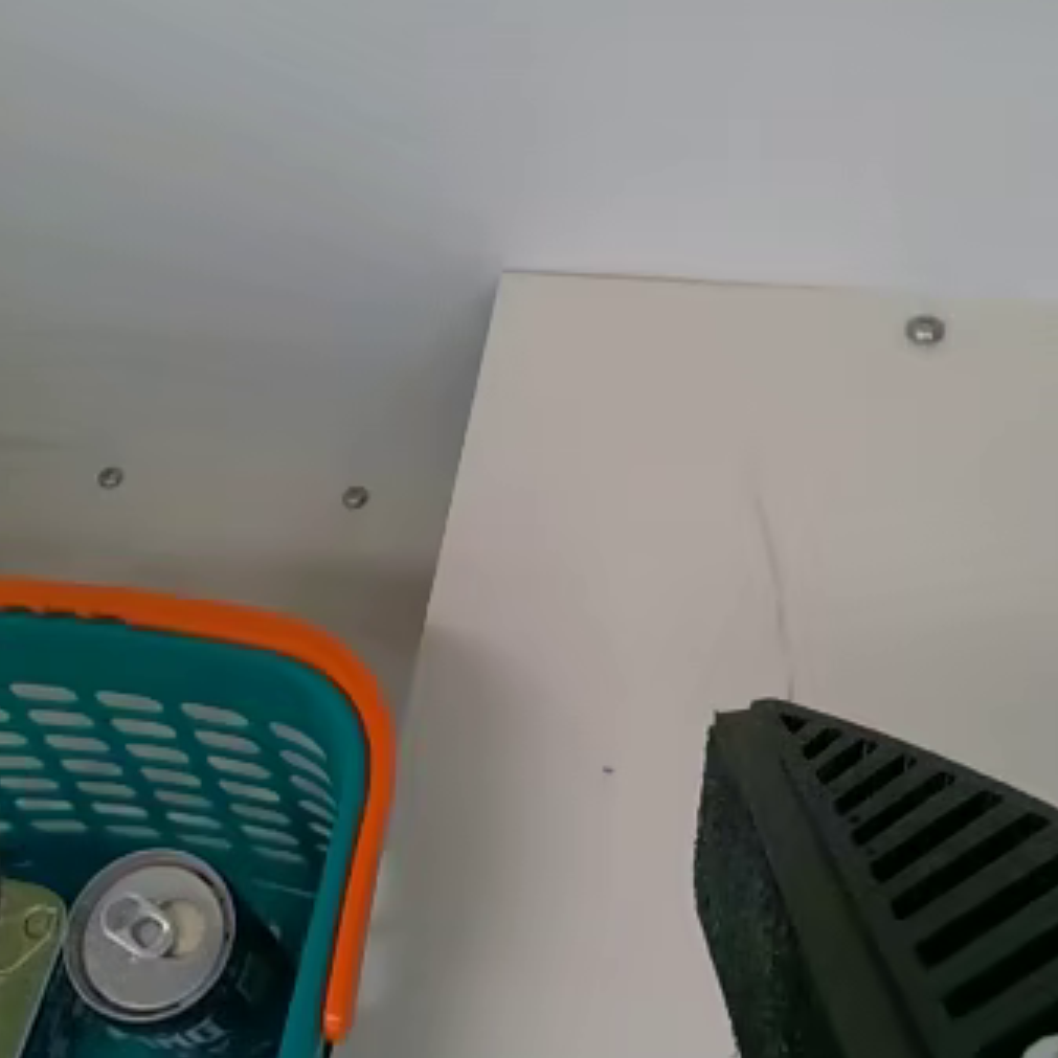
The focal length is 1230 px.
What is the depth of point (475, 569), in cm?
44.5
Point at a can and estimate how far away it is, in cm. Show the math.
Pixel: (180, 965)
Edge pixels: (147, 1044), (224, 879)
Span in the image = sqrt((224 - 147)^2 + (1044 - 879)^2) = 182 px
Real span ≈ 5.5 cm
Depth = focal length * real span / span in the image = 1230 * 5.5 / 182 = 37.2 cm
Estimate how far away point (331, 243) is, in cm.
51.4
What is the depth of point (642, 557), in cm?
44.0
